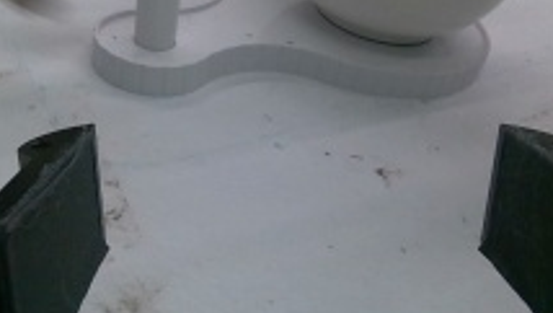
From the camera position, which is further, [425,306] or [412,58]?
[412,58]

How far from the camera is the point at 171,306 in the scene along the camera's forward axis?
0.577 ft

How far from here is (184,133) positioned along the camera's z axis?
0.798 ft

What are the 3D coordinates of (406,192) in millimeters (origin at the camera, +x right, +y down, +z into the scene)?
(56, 16, 245)

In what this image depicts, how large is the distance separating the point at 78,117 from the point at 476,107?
21.1cm

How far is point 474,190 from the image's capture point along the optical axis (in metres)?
0.257

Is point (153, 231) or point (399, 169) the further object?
point (399, 169)

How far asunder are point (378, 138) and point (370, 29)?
0.070 meters

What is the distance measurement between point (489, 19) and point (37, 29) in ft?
1.037

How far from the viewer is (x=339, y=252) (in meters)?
0.209

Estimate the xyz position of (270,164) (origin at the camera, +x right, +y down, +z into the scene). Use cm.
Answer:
(-0.3, 0.3, 24.0)

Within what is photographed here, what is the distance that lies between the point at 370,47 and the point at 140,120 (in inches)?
5.45

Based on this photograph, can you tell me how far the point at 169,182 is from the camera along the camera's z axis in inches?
8.58

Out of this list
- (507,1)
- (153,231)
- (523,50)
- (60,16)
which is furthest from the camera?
(507,1)

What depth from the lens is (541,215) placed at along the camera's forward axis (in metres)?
0.092

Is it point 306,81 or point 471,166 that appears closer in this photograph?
point 471,166

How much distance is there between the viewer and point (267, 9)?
1.070 ft

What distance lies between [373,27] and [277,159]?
0.106 m

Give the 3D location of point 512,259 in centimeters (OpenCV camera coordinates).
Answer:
(4.1, 1.8, 10.0)

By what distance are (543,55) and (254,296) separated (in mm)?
302

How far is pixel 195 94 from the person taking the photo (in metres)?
0.267

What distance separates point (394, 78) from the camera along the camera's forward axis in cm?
29.9

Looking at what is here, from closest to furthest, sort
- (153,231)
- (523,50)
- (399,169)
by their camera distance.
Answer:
(153,231) → (399,169) → (523,50)
